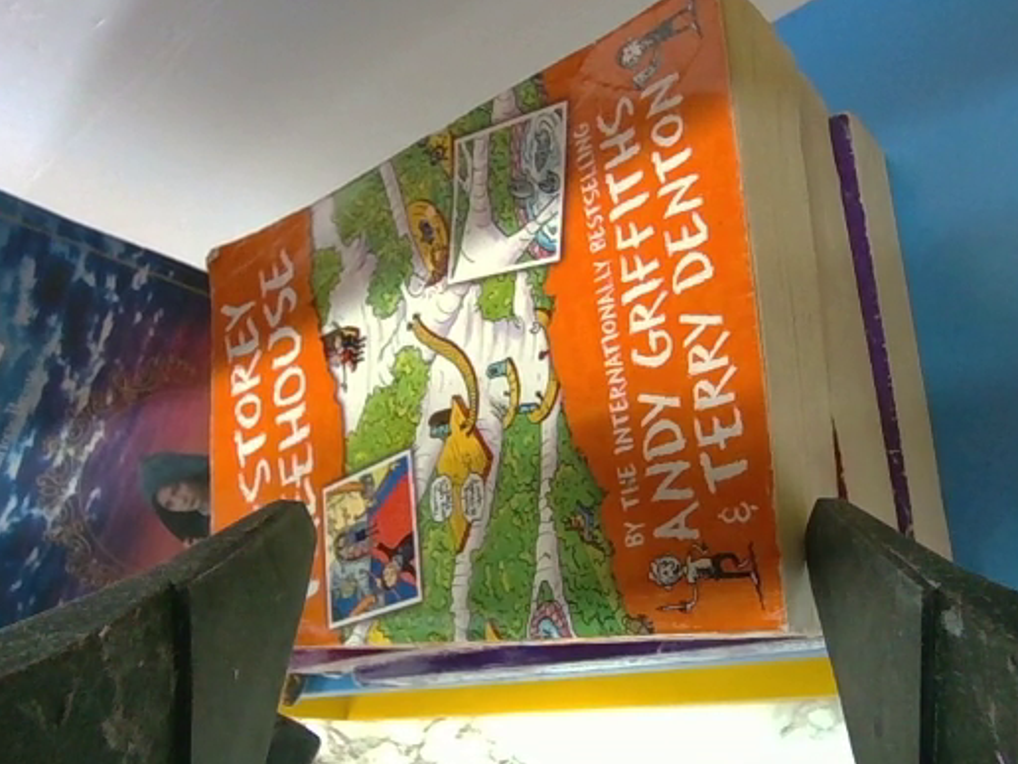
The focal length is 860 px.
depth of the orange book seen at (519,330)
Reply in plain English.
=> In camera coordinates, the orange book seen at (519,330) has a depth of 7.6 in.
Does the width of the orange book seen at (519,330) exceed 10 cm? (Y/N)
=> Y
